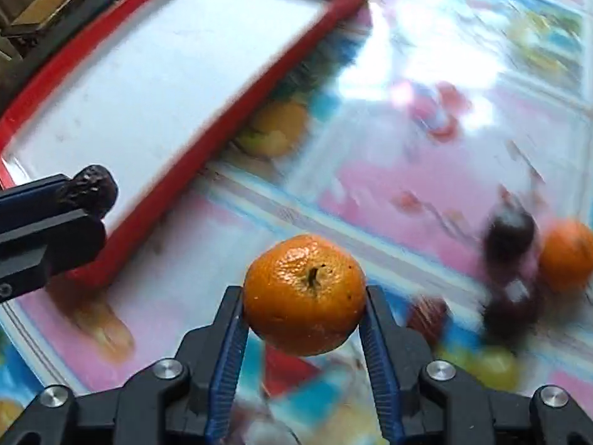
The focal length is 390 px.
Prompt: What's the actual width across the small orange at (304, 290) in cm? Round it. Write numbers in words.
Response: three centimetres

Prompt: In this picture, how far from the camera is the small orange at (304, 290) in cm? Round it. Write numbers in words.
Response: ten centimetres

